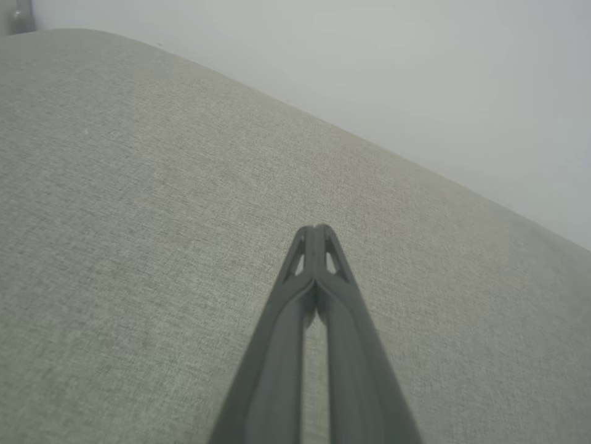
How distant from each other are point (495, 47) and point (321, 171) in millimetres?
443

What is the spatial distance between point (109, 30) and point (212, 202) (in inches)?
24.32

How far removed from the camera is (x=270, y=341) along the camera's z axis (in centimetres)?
6.5

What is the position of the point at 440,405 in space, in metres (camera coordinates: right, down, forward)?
(0.095, 0.122, 0.189)

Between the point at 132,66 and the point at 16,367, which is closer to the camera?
the point at 16,367

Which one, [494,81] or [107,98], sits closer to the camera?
[107,98]

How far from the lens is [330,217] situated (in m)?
0.271

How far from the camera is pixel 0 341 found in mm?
148

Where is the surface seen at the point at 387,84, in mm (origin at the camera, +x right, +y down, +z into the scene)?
(178, -268, 556)

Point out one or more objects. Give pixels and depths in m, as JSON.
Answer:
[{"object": "wall", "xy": [491, 92], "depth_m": 0.521}]

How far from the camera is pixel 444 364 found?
20.7cm

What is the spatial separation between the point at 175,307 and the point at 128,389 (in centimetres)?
4.4

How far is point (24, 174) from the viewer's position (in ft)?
0.677

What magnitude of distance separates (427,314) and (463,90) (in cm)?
49.4

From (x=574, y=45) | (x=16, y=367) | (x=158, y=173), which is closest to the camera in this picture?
(x=16, y=367)

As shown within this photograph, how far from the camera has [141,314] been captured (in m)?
0.173

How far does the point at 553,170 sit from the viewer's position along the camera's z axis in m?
0.581

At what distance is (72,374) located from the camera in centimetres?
14.8
